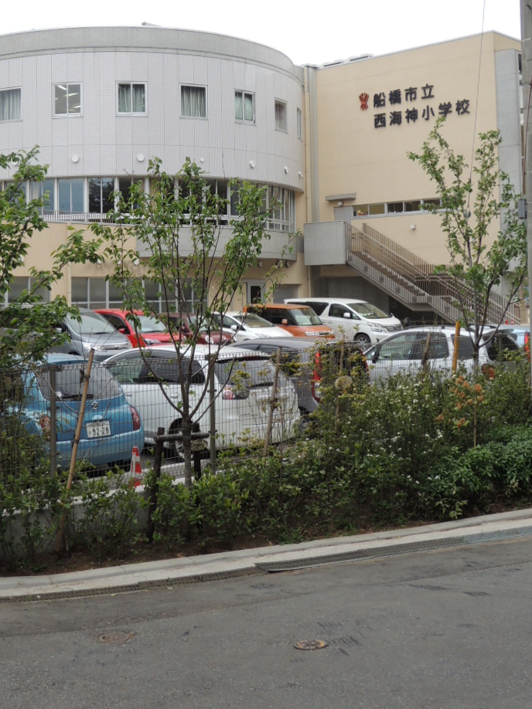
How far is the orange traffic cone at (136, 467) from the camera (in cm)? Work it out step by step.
Endpoints: (135, 446), (137, 488)
Actual size ~ 40.7 cm
Size in the image = sqrt((137 - 135)**2 + (488 - 446)**2) = 42 px
Focal length ~ 950 px
Distance from the camera = focal length * actual size / size in the image = 950 * 40.7 / 42 = 920.6 cm
